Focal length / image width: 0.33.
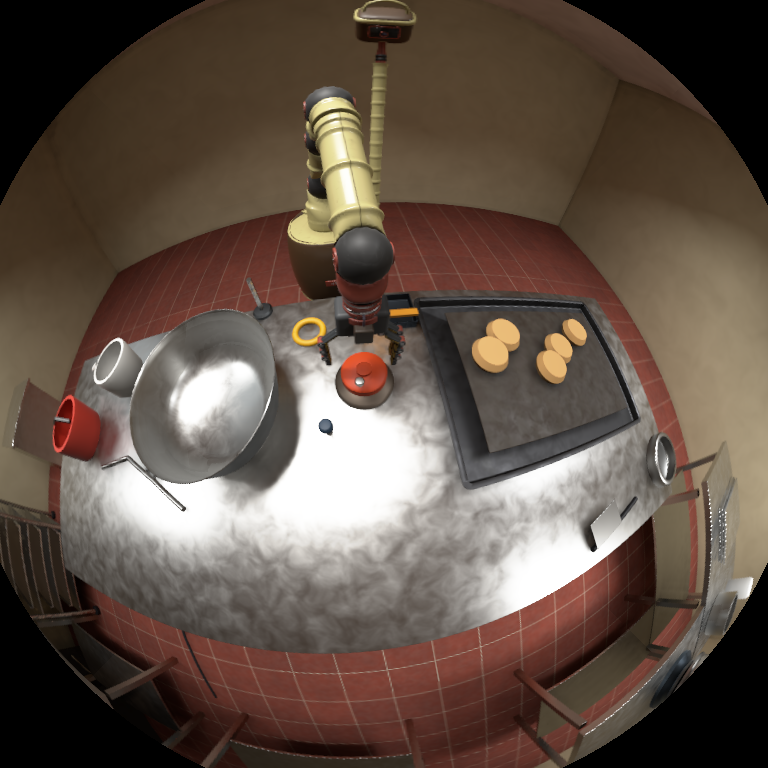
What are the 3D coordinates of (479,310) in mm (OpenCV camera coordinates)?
(319, -246, 789)

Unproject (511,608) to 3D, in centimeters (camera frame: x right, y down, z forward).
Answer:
(31.5, 55.5, 39.9)

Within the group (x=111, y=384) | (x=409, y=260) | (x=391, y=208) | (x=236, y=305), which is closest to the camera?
(x=111, y=384)

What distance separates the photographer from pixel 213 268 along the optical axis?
7.300 ft

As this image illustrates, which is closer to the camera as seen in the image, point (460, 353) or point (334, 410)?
point (334, 410)

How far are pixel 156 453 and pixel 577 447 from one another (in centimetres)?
113.3

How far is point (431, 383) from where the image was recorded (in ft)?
2.171

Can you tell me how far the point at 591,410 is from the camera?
1.984ft

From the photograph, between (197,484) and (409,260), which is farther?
(409,260)

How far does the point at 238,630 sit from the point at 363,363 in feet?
2.510

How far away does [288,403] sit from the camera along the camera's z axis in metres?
0.617

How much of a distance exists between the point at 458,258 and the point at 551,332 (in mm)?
2021

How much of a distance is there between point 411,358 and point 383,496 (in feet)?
1.203

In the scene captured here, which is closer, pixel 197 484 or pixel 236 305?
pixel 197 484

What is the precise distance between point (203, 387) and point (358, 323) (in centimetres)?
54.3

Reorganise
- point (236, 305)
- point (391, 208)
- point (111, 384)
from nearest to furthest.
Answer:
point (111, 384), point (236, 305), point (391, 208)

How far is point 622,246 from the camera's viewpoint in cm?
214.5

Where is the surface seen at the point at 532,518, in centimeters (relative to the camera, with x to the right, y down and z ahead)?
(37.6, 34.1, 50.8)

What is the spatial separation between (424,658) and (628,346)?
12.068 feet

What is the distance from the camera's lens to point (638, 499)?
505 mm

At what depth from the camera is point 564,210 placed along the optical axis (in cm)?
297.9

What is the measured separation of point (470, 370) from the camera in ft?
2.098

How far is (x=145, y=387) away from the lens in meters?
0.471
